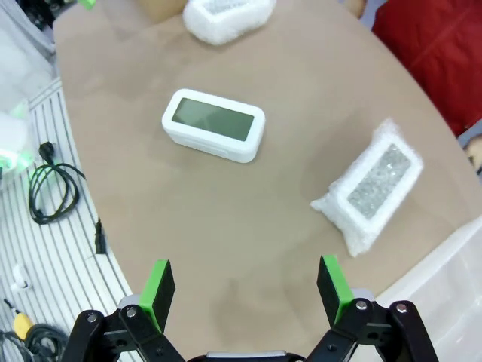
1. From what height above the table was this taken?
370mm
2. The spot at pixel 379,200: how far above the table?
55mm
